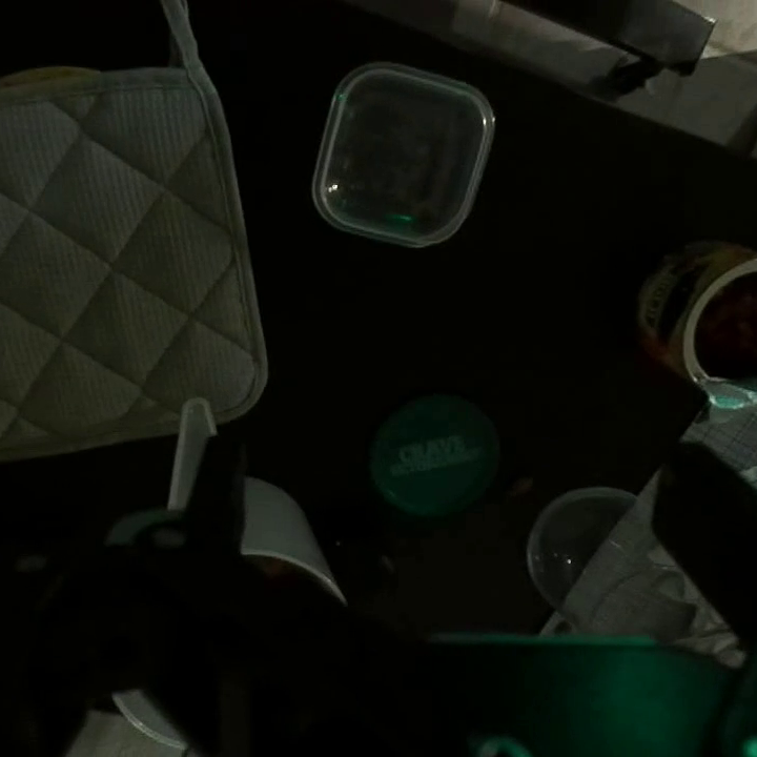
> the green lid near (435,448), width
8.5 cm
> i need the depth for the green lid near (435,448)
51.0 cm
